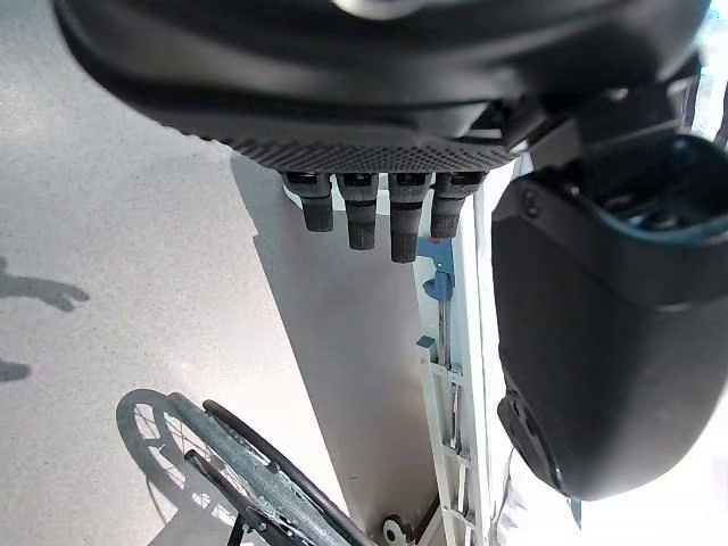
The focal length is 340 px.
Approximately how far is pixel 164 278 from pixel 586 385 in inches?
28.22

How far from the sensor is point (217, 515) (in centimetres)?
77.8

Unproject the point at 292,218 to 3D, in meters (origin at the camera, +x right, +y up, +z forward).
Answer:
(-0.215, 0.162, 0.840)

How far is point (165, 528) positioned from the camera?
2.254 ft

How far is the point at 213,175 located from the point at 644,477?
0.759 m

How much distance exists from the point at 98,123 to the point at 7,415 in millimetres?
458

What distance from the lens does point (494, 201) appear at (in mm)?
411

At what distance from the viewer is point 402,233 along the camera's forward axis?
16.2 centimetres

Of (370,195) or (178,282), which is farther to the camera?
(178,282)

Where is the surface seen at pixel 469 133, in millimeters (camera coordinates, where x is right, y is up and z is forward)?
(16, 28, 64)

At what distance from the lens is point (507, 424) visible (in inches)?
3.73

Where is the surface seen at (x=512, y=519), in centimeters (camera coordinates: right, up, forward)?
(25.9, -46.2, 68.3)

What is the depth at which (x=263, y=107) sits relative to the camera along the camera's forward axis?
0.054m

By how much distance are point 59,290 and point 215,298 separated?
23.9 cm

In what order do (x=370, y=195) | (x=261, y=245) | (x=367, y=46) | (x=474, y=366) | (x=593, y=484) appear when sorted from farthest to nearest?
(x=261, y=245), (x=474, y=366), (x=370, y=195), (x=593, y=484), (x=367, y=46)

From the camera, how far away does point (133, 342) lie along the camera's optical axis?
1.994ft

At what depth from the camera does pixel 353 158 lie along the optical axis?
0.248ft

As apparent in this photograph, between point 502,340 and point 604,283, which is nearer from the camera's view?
point 604,283

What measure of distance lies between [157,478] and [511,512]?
2.271 ft

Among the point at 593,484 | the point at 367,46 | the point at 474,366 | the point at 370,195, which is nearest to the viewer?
the point at 367,46

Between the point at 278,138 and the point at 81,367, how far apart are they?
0.699 metres

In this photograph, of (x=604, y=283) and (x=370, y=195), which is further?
(x=370, y=195)

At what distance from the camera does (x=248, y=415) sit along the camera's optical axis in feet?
2.651
